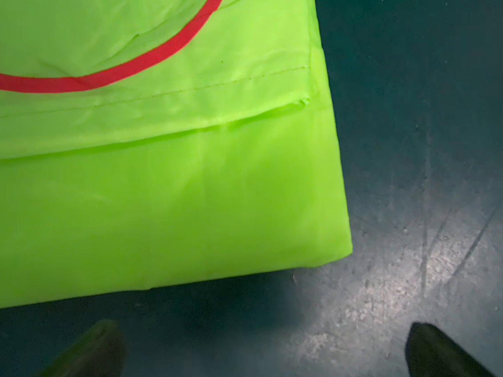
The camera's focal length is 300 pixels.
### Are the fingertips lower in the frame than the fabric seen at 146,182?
Yes

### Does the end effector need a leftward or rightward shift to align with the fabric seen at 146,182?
Left

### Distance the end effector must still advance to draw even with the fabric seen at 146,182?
0.048 m

